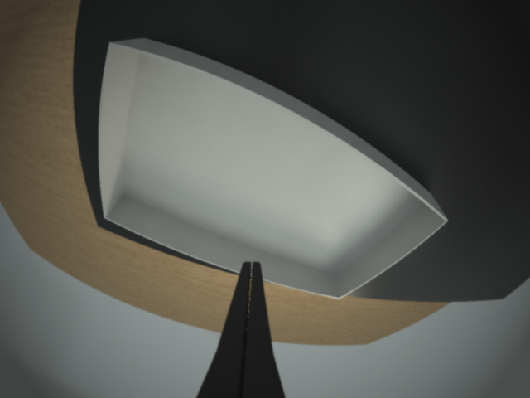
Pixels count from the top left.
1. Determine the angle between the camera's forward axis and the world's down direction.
41°.
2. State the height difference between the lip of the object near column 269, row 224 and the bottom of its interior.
0.043 m.
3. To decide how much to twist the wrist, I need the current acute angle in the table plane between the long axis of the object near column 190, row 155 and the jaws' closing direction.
27°.
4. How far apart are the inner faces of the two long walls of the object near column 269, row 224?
0.186 m.
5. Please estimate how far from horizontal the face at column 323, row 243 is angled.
0°.
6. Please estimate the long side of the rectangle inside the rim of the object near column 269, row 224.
0.332 m.
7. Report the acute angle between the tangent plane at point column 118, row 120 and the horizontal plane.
90°.
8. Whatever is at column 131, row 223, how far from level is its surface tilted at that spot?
89°.
